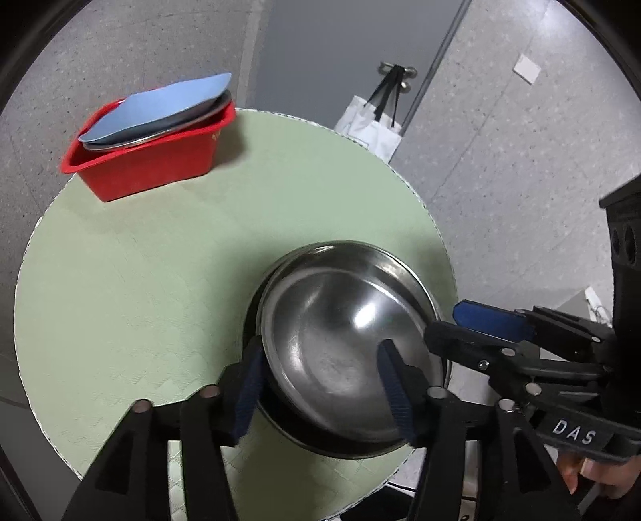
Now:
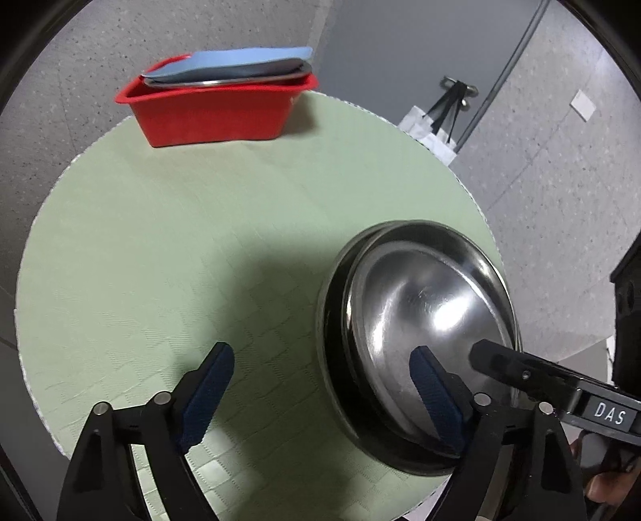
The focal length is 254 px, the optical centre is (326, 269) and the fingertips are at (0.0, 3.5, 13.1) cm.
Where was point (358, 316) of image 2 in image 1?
[269, 346]
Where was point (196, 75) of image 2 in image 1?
[126, 134]
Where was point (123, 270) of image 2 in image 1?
[95, 323]
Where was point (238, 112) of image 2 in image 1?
[168, 159]
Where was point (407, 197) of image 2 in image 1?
[340, 203]
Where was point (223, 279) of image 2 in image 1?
[175, 317]
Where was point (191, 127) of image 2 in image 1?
[132, 180]
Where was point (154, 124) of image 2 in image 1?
[99, 184]
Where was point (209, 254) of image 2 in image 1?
[161, 295]
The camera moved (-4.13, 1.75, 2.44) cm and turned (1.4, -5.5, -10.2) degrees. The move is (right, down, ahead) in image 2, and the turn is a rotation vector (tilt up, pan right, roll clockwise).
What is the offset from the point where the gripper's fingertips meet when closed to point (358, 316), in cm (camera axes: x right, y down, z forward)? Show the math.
Same point in image 1: (269, 346)
Lens distortion: small
Without the rotation = (269, 346) rotated by (-1.4, 5.5, 10.2) degrees = (281, 342)
Parallax in x = 281 - 358 = -77 px
Pixels from centre = 281 - 326 = -45 px
Depth = (focal length * move right - pixels from centre * move ahead) / parallax = (254 * (-4.13) - (-45) * 2.44) / (-77) = (-1049.02 - (-109.8)) / (-77) = -939.22 / (-77) = 12.2 cm
Right of the camera = (x - centre x) * depth / focal length = (358 - 326) * 12.2 / 254 = 1.5 cm
Down from the camera = (y - centre y) * depth / focal length = (316 - 269) * 12.2 / 254 = 2.3 cm
Offset = (right, down, depth) - fingertips = (1.5, 2.3, 12.2) - (0.0, 3.5, 13.1) = (1.5, -1.2, -0.9) cm
Between the fingers? maybe
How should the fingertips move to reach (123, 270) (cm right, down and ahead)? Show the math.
Same point in image 1: (95, 323)
Lens distortion: too large to triangulate
Depth by eye ≈ 15.6 cm
Right of the camera ≈ -16.5 cm
Down from the camera ≈ 0.1 cm
Offset = (right, down, depth) - fingertips = (-16.5, 0.1, 15.6) - (0.0, 3.5, 13.1) = (-16.5, -3.4, 2.5) cm
Between the fingers? no
